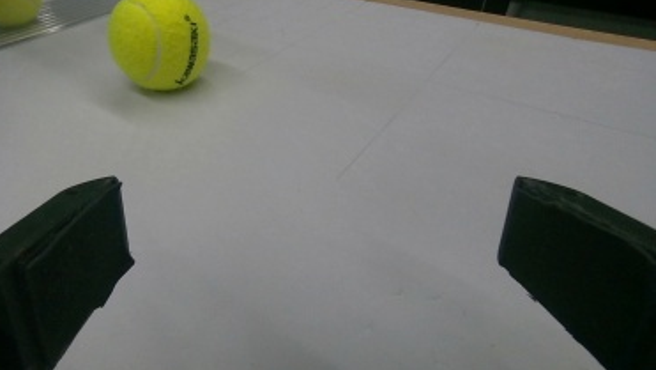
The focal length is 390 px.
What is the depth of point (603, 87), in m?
0.27
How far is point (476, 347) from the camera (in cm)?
13.1
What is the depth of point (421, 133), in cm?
22.8
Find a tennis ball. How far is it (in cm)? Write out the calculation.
Position in the image: (160, 34)
Opposite edges: (108, 38), (209, 38)
Span in pixels = 209 - 108 = 101 px
Physical span: about 6.2 cm
Distance from the camera = focal length * physical span / span in pixels = 390 * 6.2 / 101 = 23.9 cm
